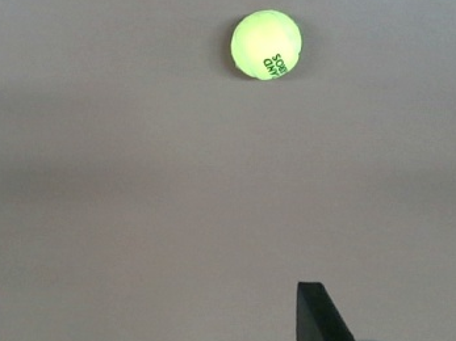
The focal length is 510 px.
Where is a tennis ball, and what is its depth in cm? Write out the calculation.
Pixel: (266, 42)
Opposite edges: (231, 44), (300, 44)
Apparent span = 300 - 231 = 69 px
Actual span: about 6.5 cm
Distance = focal length * actual span / apparent span = 510 * 6.5 / 69 = 48.0 cm
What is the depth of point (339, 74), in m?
0.526
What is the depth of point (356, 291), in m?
0.575
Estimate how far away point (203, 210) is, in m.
0.561
